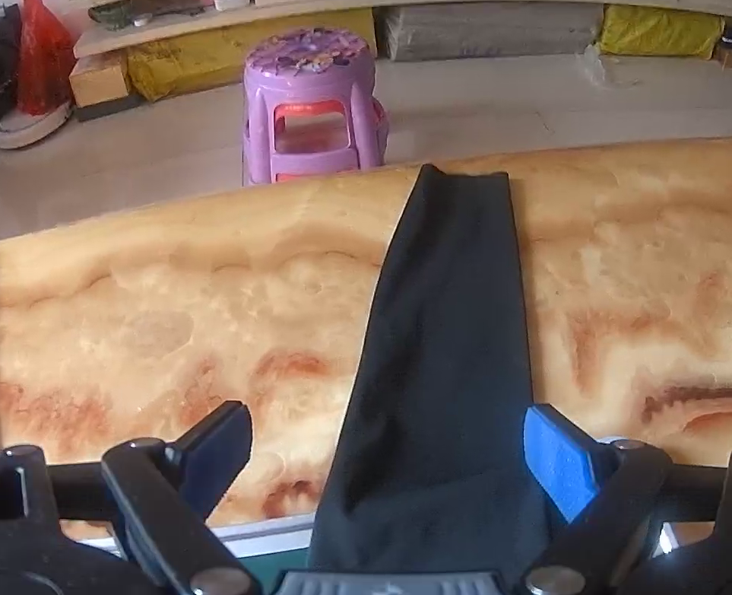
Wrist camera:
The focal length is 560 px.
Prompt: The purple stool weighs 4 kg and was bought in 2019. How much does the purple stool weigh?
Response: The purple stool weighs 4 kg.

Prompt: From where the camera stands, is the red bag seen at x=44, y=49 or the purple stool seen at x=312, y=103 closer?
Response: purple stool

Prompt: delta depth the spot seen at x=28, y=127 vs the marbled desk seen at x=651, y=289? Report lengths in centimeters. Digits only.
Response: 107.1

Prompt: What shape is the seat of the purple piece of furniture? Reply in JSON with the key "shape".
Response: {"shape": "round"}

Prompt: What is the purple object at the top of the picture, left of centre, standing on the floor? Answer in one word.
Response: Stool

Prompt: The tiled floor seen at x=539, y=106 from the red bag seen at x=44, y=49, distance? Report lengths in centimeters. Digits only.
Response: 150.1

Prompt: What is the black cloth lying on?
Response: The black cloth is lying on a table with a marbled top.

